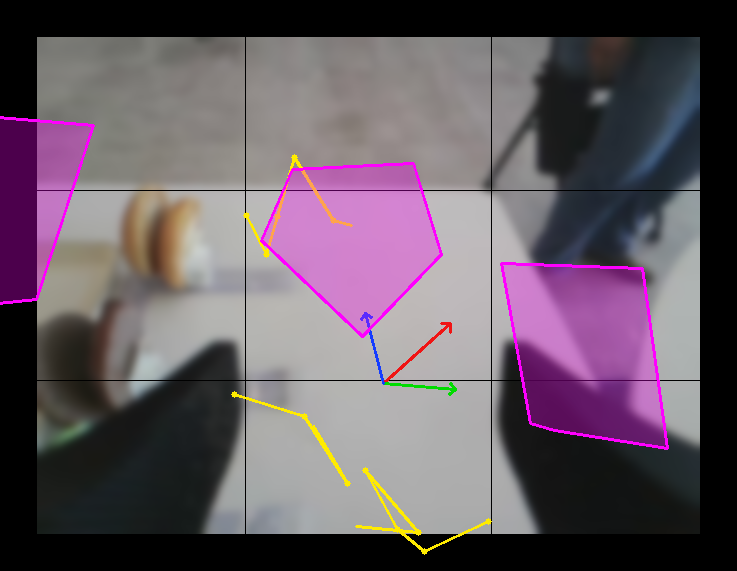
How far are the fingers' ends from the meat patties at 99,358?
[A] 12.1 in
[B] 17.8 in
A
